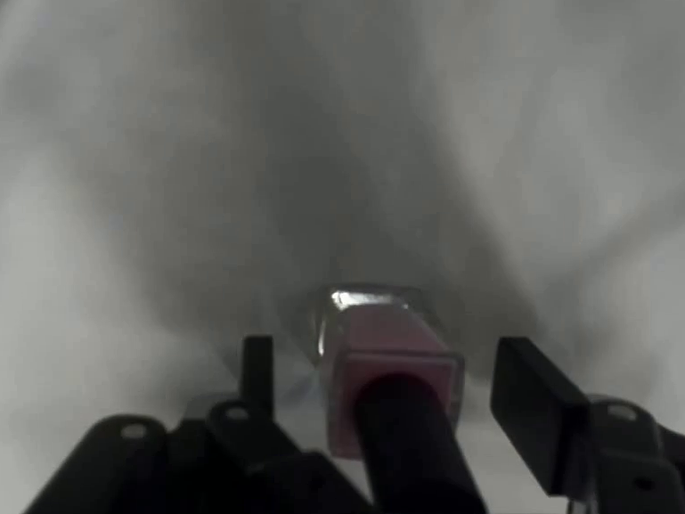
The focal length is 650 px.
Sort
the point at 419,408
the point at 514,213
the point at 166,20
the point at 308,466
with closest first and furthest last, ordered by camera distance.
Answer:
the point at 308,466
the point at 419,408
the point at 166,20
the point at 514,213

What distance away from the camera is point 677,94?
0.556 ft

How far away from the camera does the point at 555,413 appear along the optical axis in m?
0.137

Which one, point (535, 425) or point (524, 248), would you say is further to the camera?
point (524, 248)

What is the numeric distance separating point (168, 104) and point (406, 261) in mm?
73

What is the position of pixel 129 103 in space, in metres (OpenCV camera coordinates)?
(-0.052, -0.038, 0.157)

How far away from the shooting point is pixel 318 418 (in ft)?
0.602

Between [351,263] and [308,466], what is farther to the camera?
[351,263]

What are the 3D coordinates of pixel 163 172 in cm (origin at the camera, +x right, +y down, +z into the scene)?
(-4.5, -2.1, 16.2)

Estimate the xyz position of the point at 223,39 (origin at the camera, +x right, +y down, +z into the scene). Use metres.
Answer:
(-0.029, -0.052, 0.156)

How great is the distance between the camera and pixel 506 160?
170 mm

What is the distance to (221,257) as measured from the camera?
0.169 metres

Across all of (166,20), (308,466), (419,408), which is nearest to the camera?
(308,466)

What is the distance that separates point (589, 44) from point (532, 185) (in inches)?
1.37

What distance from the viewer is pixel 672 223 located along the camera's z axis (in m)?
0.178

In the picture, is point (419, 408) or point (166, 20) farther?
point (166, 20)

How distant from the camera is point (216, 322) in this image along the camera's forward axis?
0.173 meters

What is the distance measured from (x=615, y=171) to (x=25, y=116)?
5.81 inches

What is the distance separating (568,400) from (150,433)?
8.2 centimetres

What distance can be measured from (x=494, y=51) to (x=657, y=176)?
0.053 meters

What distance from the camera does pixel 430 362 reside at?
13.6cm

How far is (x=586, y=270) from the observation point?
0.179 m

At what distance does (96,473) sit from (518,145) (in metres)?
0.125
